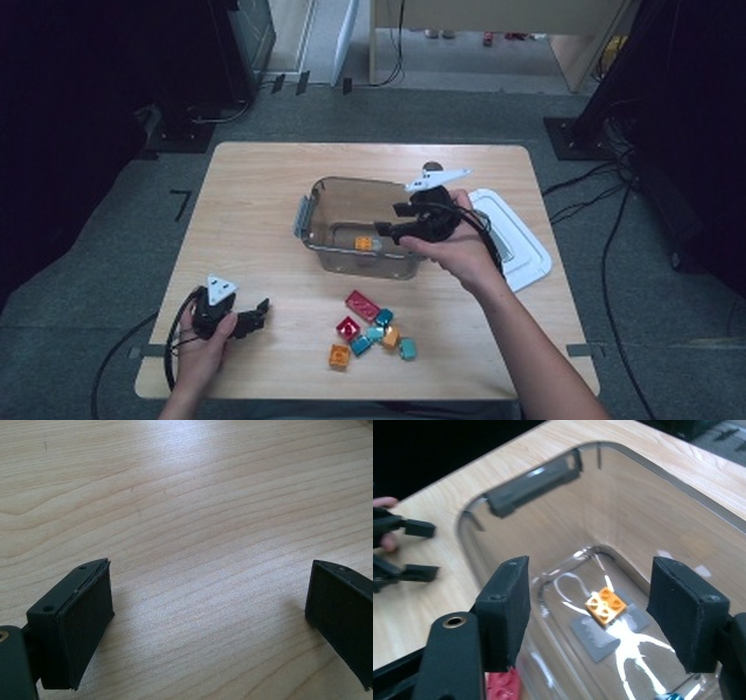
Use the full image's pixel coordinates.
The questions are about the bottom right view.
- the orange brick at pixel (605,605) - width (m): 0.034
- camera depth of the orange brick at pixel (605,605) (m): 0.269
